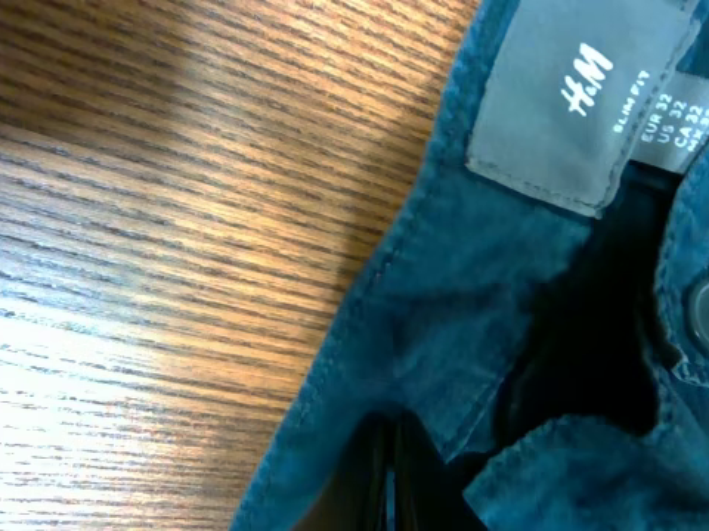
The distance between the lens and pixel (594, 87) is 7.8 centimetres.
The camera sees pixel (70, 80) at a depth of 7.3 centimetres.
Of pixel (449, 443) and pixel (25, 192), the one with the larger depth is pixel (449, 443).
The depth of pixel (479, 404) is 9.6 centimetres.
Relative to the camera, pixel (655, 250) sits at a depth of 9.1 centimetres.
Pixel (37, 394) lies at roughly 8.5 centimetres from the camera.
